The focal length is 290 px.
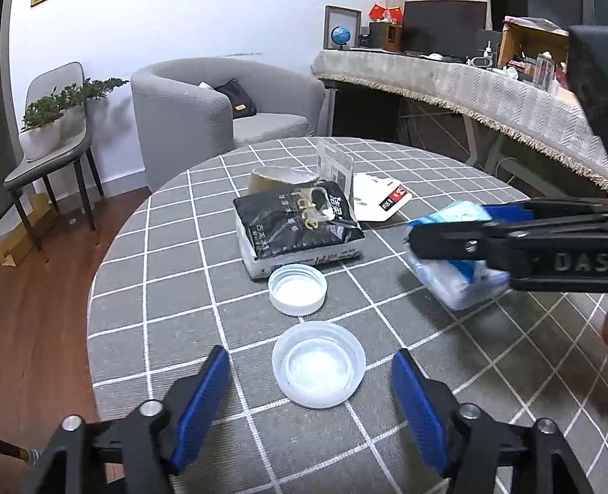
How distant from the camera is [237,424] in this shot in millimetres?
99

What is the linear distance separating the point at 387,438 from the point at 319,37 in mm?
1841

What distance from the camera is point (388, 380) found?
4.65 inches

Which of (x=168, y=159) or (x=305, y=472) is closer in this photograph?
(x=305, y=472)

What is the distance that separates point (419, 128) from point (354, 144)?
1400 mm

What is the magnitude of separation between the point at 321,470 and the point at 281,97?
1363mm

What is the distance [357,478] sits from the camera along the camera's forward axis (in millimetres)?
82

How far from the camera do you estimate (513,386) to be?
0.110 m

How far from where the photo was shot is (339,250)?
0.565 ft

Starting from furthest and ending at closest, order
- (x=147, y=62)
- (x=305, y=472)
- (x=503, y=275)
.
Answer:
1. (x=147, y=62)
2. (x=503, y=275)
3. (x=305, y=472)

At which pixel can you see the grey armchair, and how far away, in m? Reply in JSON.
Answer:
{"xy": [217, 103], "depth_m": 0.716}

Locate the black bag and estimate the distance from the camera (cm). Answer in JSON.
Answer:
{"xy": [297, 227], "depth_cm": 16.8}

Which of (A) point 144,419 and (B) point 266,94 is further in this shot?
(B) point 266,94

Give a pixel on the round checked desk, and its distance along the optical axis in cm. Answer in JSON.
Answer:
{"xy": [179, 322], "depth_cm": 13.9}

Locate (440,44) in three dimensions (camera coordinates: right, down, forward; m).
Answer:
(0.704, -1.095, 1.143)

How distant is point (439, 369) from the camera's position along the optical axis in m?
0.122

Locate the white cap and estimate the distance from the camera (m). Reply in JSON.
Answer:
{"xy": [297, 288], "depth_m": 0.152}

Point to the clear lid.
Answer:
(319,365)

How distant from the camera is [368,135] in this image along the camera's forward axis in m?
1.622

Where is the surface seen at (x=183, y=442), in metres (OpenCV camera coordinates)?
(-0.033, 0.051, 0.060)

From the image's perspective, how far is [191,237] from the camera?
7.81 inches

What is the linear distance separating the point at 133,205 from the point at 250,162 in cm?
126.1
